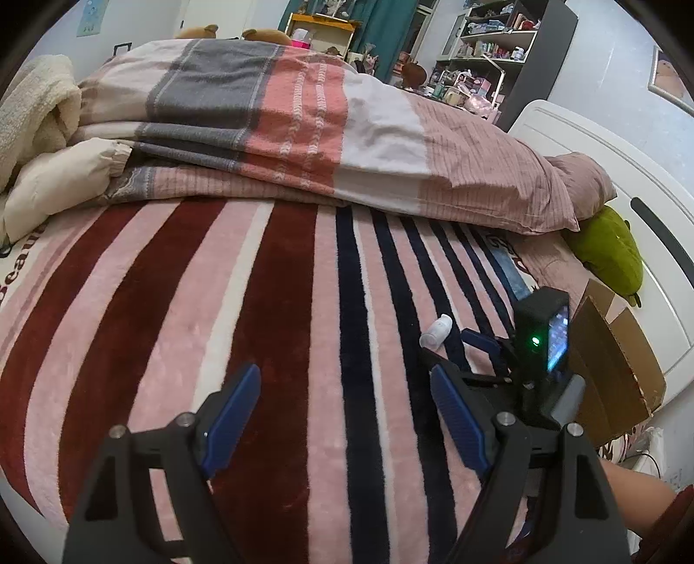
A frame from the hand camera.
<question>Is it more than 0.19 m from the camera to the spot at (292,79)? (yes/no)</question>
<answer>Yes.</answer>
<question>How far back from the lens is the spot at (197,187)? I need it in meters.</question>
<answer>~0.341 m.</answer>
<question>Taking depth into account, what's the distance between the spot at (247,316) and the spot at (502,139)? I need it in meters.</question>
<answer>~0.651 m.</answer>
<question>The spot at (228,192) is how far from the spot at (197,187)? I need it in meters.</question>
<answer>~0.053 m.</answer>
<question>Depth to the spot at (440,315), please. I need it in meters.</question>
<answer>~0.344 m.</answer>
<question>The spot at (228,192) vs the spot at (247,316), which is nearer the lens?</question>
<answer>The spot at (247,316).</answer>
